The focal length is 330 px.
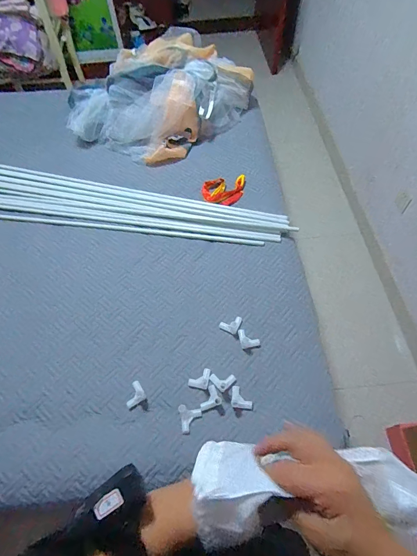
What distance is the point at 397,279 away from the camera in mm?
1513

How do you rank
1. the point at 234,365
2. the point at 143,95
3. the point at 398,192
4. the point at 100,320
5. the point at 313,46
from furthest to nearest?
the point at 313,46
the point at 398,192
the point at 143,95
the point at 100,320
the point at 234,365

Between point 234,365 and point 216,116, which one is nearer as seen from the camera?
point 234,365

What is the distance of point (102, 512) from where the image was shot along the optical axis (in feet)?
0.945

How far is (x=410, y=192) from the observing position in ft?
4.674

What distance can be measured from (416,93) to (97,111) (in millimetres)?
1395

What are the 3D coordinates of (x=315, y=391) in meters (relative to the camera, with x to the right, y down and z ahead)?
(0.283, 0.302, 0.872)

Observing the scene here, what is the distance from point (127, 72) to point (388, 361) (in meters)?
1.587

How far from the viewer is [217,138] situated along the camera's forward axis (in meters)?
1.452

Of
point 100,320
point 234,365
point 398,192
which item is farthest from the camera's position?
point 398,192

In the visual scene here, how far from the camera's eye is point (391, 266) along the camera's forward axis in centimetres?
153.6

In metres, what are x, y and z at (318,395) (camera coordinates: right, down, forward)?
(0.291, 0.311, 0.867)

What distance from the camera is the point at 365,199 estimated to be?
1.721 meters

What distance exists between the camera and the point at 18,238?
1168mm

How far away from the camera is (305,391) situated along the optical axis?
87.7 cm

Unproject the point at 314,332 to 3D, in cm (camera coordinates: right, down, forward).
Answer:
(31.0, 15.9, 96.0)

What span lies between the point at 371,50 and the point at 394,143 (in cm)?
60.9

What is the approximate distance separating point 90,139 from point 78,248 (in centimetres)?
58.0

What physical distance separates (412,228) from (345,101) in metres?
1.015

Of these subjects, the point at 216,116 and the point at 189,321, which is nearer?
the point at 189,321

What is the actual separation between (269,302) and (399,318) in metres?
0.821

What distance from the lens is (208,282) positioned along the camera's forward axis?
1.076m

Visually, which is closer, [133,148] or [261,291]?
[261,291]
